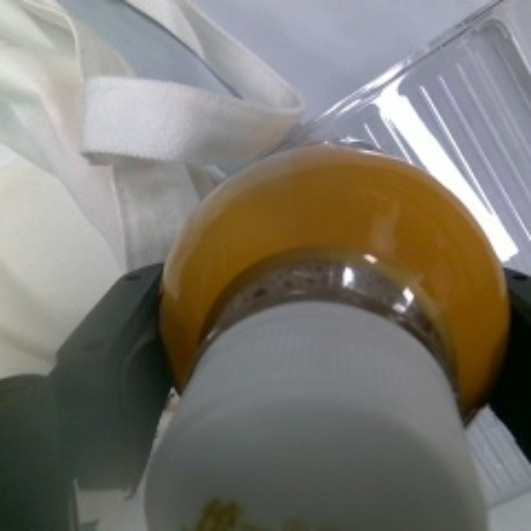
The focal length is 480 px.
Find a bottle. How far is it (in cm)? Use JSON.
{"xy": [332, 310], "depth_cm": 6.4}
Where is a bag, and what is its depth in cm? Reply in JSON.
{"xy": [12, 178], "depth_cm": 27.1}
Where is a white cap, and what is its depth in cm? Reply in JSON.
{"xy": [313, 441], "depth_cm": 5.2}
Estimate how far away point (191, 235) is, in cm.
8.4
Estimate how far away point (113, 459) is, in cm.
7.2
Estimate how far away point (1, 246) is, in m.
0.280
